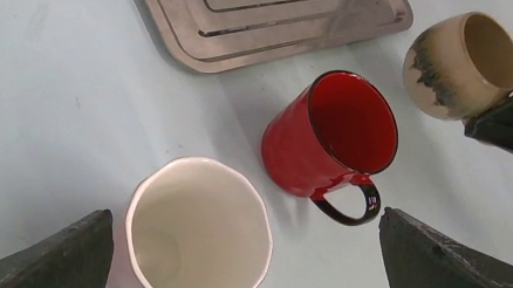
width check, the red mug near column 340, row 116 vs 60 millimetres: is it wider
yes

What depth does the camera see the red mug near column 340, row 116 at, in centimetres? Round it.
41 centimetres

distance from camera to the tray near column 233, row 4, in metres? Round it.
0.45 metres

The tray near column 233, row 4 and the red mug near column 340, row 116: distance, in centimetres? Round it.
16 centimetres

